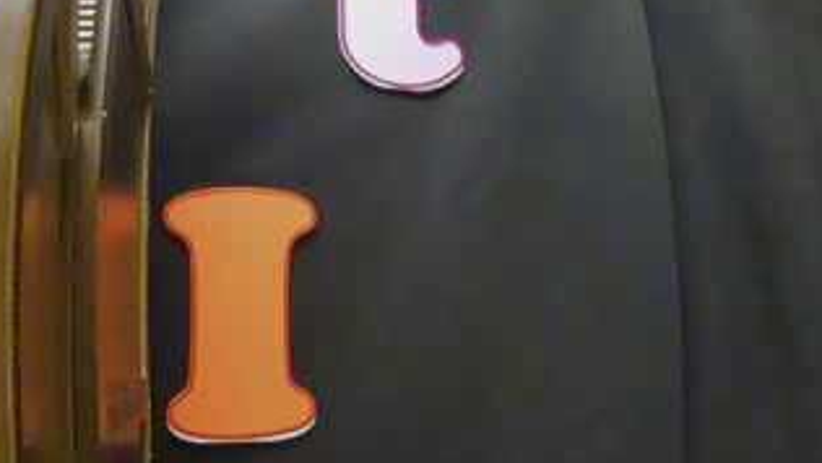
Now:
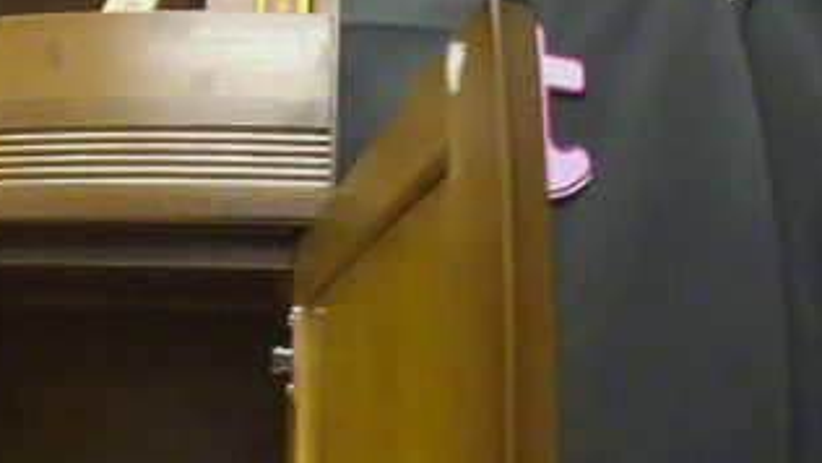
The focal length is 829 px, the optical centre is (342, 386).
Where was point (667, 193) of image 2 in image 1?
[547, 88]
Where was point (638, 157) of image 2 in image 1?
[516, 52]
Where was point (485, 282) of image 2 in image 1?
moved
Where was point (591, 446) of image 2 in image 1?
[468, 348]
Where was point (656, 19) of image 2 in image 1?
out of view
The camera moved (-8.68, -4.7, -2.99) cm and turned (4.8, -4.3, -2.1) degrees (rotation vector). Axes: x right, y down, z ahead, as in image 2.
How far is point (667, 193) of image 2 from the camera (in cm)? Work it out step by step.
Same point in image 1: (547, 88)
Lens distortion: too large to triangulate
Depth by eye ≈ 105.3 cm
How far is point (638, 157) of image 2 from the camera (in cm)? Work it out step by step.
Same point in image 1: (516, 52)
Lens distortion: too large to triangulate
Depth by eye ≈ 106.2 cm
